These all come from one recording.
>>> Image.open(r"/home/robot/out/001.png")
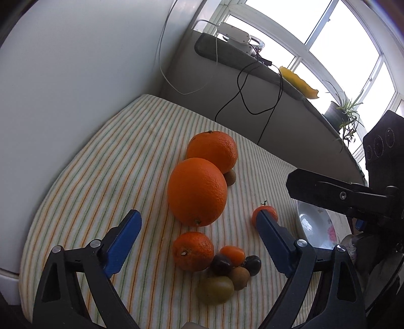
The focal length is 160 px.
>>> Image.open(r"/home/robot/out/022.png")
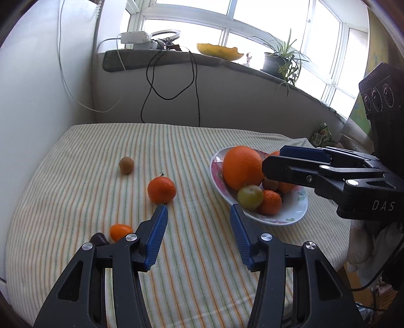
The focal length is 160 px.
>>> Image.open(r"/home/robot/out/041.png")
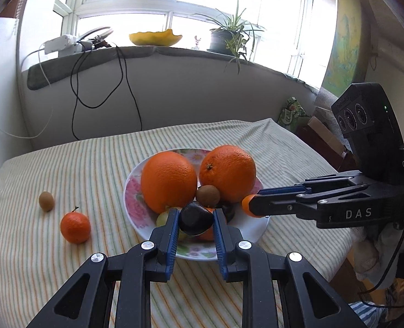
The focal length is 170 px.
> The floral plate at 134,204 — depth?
16.4 centimetres
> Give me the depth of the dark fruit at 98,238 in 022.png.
12.0 centimetres
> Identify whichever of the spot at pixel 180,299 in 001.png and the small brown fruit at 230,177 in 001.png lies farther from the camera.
The small brown fruit at 230,177 in 001.png
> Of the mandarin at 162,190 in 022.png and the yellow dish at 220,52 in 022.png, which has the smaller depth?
The mandarin
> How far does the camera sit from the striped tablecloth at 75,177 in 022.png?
19.1 centimetres
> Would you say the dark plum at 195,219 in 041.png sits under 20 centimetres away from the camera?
Yes
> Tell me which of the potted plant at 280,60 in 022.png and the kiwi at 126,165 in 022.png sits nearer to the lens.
The kiwi
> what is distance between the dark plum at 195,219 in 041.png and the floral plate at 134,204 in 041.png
9.0 centimetres
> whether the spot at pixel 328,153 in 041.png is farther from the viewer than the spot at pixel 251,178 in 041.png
Yes
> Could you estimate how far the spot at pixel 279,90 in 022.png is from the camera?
55.4 centimetres
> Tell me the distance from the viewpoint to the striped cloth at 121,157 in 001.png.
17.6 centimetres
